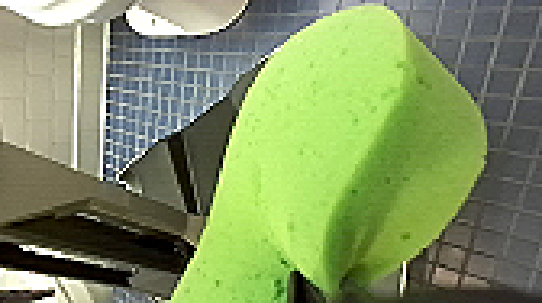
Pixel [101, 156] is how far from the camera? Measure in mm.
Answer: around 1187 millimetres
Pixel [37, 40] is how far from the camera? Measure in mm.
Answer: around 928 millimetres
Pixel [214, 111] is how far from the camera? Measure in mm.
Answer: around 594 millimetres
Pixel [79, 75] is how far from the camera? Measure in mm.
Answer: around 1062 millimetres
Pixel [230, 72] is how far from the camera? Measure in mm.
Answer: around 820 millimetres
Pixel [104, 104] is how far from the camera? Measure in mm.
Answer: around 1144 millimetres
